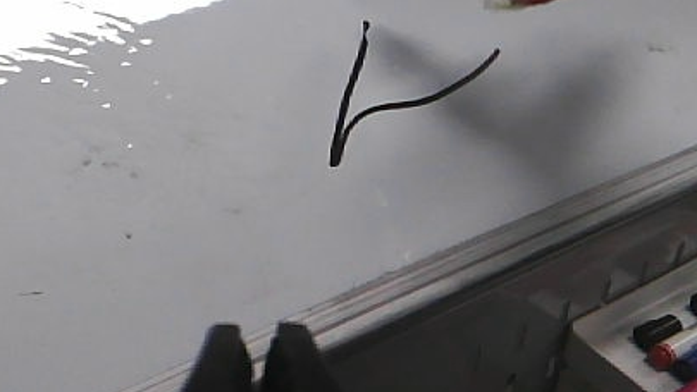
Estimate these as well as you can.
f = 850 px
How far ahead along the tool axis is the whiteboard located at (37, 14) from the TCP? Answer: 9.6in
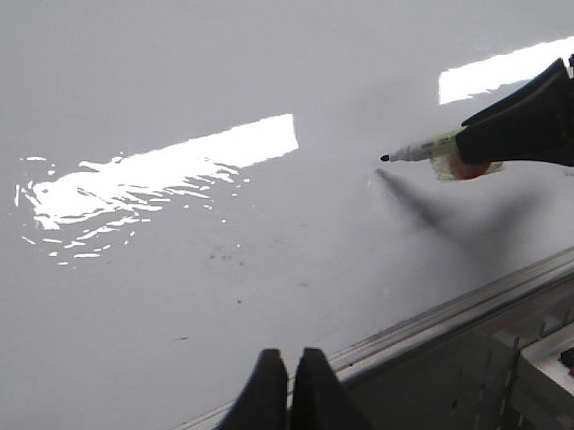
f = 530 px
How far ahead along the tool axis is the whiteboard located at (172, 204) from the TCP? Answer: 8.9in
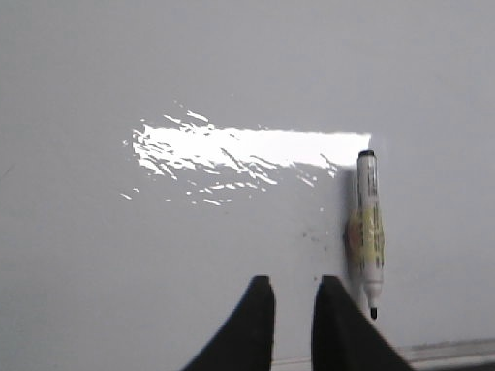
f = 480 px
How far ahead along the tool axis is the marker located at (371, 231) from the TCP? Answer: 8.4in
